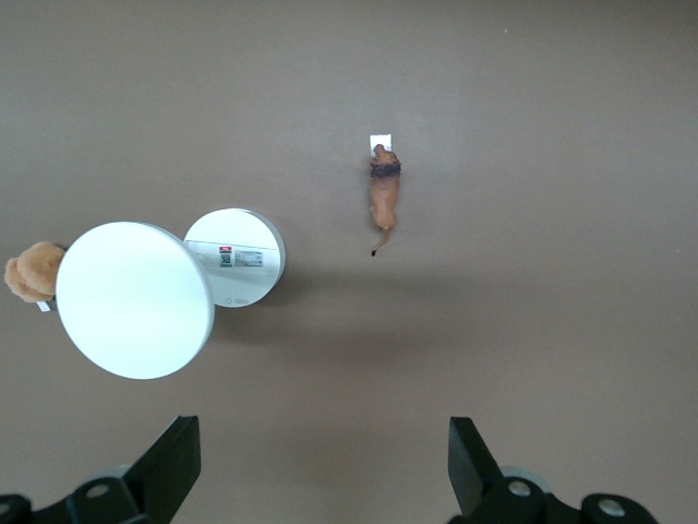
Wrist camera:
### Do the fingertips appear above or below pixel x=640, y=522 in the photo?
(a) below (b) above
(b)

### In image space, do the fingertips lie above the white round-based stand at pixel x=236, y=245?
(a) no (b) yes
(a)

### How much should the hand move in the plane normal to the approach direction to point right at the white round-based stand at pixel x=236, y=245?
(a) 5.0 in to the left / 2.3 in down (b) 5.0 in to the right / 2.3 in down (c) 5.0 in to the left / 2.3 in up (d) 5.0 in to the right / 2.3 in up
(c)

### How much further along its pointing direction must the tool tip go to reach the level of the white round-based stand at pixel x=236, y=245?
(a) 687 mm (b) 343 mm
(b)

